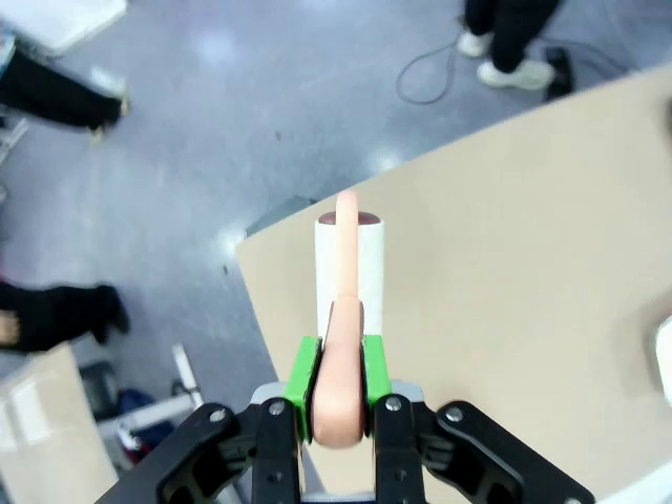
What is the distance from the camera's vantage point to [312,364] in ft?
0.432

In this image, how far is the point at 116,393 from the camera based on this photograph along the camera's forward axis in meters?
1.724

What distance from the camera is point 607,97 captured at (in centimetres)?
44.1

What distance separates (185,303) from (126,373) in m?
0.570

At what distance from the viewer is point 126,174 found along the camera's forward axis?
180.7cm

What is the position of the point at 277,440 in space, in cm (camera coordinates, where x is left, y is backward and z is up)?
(1.5, -9.2, -4.8)

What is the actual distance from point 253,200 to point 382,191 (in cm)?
112.9

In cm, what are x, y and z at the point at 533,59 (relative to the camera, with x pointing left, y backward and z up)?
(-82.6, -127.9, 82.5)

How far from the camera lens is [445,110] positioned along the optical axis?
1366 millimetres

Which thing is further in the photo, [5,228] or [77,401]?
[5,228]

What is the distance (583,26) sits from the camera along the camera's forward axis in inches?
47.72

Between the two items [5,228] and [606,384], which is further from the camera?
[5,228]

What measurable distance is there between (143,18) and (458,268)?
2584 mm

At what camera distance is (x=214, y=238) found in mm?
1608

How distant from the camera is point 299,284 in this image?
548 mm

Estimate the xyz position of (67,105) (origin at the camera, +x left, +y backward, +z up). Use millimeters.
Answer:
(1401, -1537, 802)

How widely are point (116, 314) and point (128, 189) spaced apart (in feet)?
2.158

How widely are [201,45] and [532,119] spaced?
187.7 centimetres

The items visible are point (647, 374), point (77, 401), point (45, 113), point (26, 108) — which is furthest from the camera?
point (45, 113)

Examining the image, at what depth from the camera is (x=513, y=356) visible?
18.04 inches

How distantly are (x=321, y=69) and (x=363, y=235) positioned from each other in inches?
61.06

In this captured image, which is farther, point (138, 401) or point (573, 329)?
point (138, 401)

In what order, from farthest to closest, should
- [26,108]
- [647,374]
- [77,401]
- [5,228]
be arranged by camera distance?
[5,228]
[26,108]
[77,401]
[647,374]
